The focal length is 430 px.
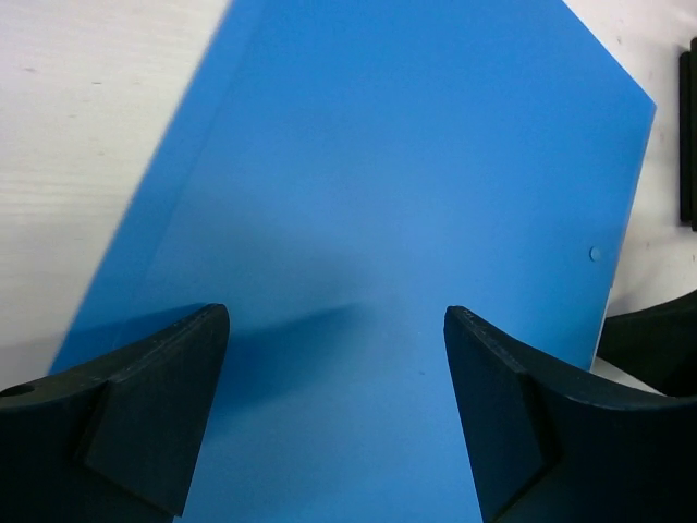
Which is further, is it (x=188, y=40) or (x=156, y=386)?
(x=188, y=40)

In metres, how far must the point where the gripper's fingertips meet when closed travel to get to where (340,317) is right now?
0.025

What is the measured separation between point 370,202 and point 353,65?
0.055 m

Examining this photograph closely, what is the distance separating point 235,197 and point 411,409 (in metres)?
0.121

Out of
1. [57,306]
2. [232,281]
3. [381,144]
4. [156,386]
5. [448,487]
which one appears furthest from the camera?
[448,487]

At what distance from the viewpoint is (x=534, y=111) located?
234 mm

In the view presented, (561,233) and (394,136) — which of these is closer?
(394,136)

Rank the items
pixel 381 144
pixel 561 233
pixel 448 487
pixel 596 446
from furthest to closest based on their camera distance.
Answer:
pixel 561 233 → pixel 448 487 → pixel 381 144 → pixel 596 446

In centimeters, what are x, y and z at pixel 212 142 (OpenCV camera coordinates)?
(-4.8, -4.3, 14.7)

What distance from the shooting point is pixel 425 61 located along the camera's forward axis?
0.191m

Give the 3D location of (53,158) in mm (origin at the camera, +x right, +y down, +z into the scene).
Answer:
(-88, -32, 124)

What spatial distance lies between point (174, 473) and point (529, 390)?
0.089m

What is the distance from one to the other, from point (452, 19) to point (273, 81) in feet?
0.327

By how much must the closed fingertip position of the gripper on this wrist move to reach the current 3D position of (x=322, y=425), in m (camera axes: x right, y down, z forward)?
(-0.006, 0.048, 0.022)

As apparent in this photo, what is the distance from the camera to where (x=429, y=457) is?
0.656 ft

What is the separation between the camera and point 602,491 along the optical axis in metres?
0.061

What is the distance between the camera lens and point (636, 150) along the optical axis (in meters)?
0.290

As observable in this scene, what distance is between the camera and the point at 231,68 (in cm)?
14.9

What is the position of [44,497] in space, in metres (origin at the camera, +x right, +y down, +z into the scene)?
(-0.048, 0.036, 0.066)

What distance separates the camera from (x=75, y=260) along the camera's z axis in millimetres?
127

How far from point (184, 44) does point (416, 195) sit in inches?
4.27

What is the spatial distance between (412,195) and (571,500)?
14.1cm

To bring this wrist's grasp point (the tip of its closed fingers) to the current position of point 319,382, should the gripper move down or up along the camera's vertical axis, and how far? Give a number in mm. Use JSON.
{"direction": "down", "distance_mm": 30}

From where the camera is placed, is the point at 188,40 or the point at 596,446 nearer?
the point at 596,446

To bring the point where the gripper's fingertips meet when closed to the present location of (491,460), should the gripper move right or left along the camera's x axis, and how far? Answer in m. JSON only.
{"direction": "right", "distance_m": 0.040}

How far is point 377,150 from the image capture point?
181 millimetres

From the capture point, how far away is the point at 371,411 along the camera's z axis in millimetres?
184
